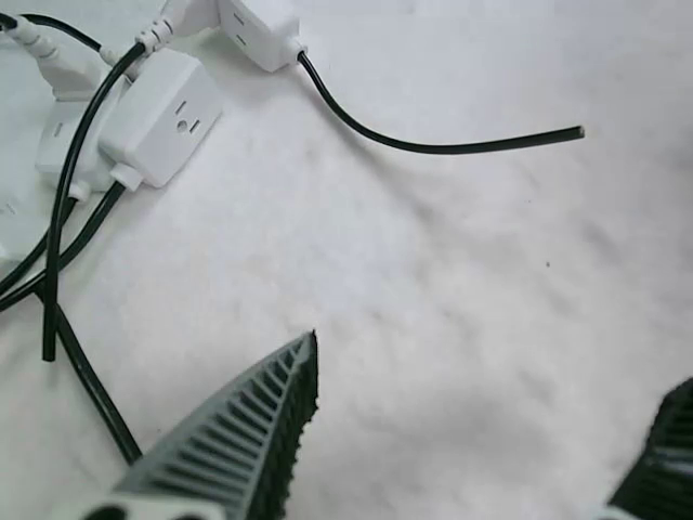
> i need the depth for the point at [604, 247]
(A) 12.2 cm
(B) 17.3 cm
(B)
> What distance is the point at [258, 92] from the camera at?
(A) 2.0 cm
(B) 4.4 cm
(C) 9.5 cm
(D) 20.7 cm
(D)
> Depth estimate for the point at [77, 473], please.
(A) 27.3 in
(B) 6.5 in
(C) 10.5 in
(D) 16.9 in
(B)
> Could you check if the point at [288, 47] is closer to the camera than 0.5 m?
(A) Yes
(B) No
(A)
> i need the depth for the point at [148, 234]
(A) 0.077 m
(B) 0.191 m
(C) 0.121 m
(B)
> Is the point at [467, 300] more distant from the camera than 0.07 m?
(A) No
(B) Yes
(B)
